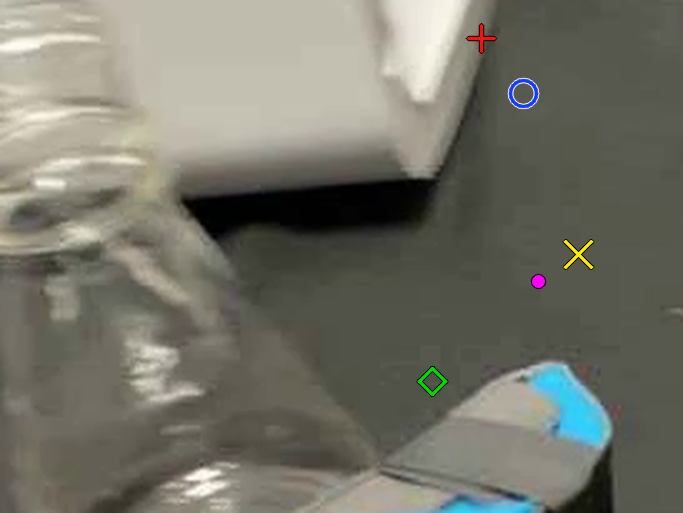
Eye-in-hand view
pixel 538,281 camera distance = 33.2cm
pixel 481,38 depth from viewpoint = 50.2cm
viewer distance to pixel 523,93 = 44.7cm
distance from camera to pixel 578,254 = 34.0cm
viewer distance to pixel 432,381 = 30.3cm
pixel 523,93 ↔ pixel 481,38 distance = 6.5cm
